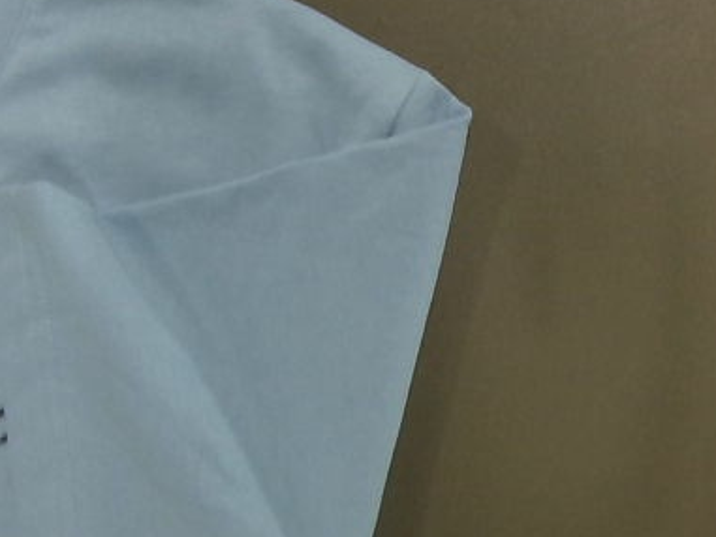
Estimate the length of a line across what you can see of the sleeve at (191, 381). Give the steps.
Real span ~ 12.9 cm
Edges: (35, 355), (400, 418)
Span in the image = sqrt((400 - 35)**2 + (418 - 355)**2) = 370 px
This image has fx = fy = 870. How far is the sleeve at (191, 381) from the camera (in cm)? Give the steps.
Depth = focal length * real span / span in the image = 870 * 12.9 / 370 = 30.3 cm
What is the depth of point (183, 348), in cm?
30.0
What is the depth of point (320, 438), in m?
0.29
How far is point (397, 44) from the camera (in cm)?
30.3
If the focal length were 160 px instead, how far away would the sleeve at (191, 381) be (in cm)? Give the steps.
Depth = focal length * real span / span in the image = 160 * 12.9 / 370 = 5.6 cm
